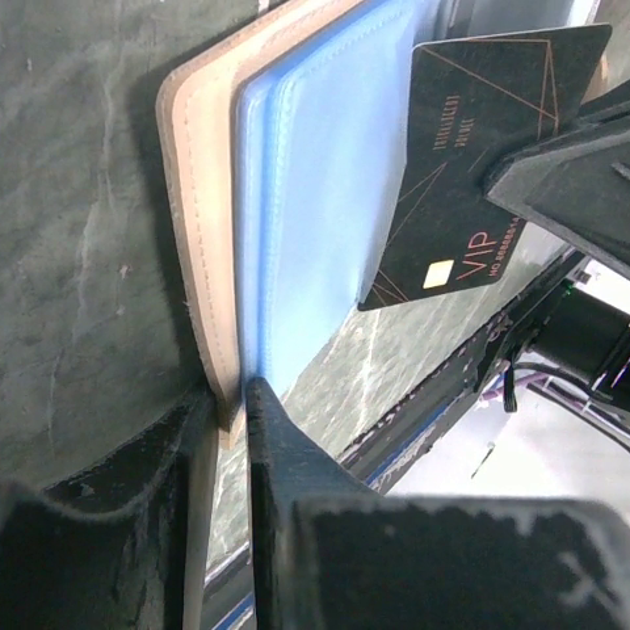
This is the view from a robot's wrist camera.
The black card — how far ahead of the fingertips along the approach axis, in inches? 2 in
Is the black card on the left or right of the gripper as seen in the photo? Right
